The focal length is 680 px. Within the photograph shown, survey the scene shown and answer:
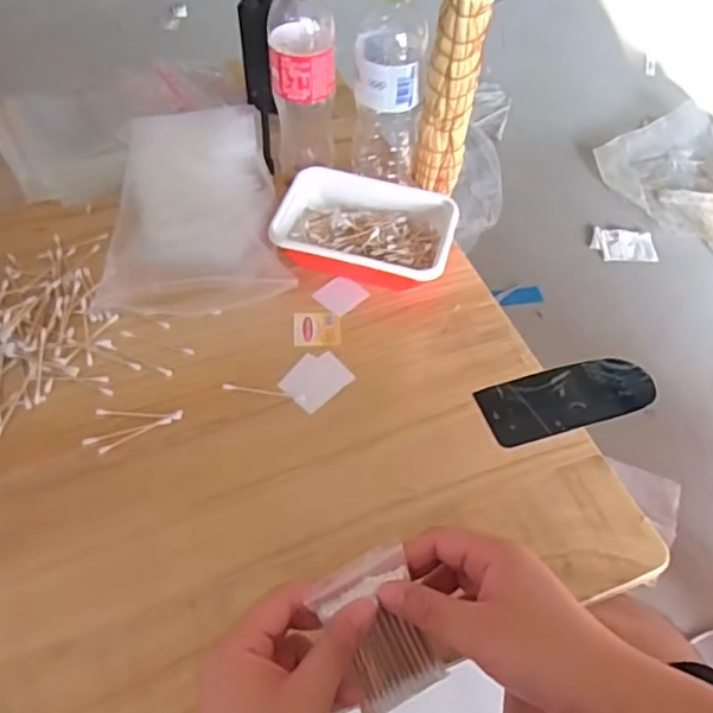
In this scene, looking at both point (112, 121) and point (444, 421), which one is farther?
point (112, 121)

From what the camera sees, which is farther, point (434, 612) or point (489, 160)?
point (489, 160)

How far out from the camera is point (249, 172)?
2.230 ft

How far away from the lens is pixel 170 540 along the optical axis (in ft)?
1.651

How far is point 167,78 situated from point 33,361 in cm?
39.6

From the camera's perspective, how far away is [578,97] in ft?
5.224

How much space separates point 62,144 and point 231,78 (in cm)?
20.7

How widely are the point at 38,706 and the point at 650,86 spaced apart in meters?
1.675

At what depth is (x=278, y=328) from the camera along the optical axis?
2.036 ft

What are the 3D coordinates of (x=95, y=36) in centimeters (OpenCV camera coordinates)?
(-68.1, -83.6, 179.1)

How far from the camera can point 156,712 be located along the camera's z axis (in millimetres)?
446

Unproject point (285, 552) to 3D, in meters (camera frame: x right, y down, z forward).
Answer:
(-0.053, 0.145, 0.505)

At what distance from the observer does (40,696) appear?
44.2cm

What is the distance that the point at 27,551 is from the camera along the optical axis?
492mm

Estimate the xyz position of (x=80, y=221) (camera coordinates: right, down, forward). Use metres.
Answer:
(-0.279, -0.136, 0.691)

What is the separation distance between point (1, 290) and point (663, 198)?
4.183 ft

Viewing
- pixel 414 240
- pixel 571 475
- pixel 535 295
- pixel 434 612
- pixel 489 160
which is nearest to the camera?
pixel 434 612

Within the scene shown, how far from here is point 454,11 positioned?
0.506m

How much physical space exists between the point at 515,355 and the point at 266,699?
0.372 metres

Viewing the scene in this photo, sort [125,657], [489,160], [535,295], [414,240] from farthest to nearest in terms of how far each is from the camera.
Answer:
[489,160]
[535,295]
[414,240]
[125,657]

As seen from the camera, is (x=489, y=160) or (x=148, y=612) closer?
(x=148, y=612)

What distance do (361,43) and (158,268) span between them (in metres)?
0.275

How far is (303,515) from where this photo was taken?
52.4 cm
